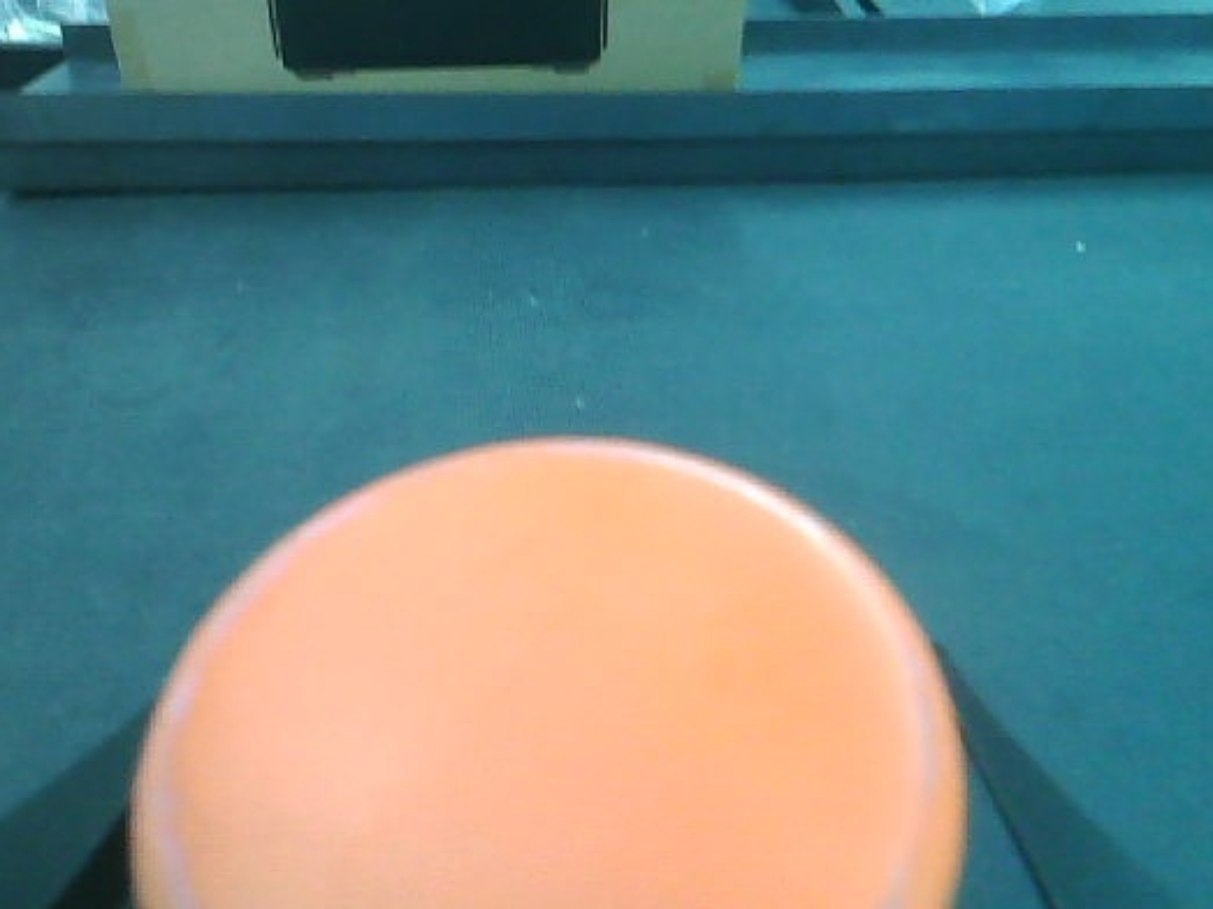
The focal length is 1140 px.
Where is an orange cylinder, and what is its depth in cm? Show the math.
Location: (567, 722)
Opposite edges: (154, 720), (952, 720)
Size in pixels = 952 - 154 = 798 px
Actual size ~ 6.4 cm
Depth = focal length * actual size / size in pixels = 1140 * 6.4 / 798 = 9.1 cm
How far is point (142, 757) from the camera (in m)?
0.095
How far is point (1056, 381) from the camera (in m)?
0.692
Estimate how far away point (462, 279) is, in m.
0.777
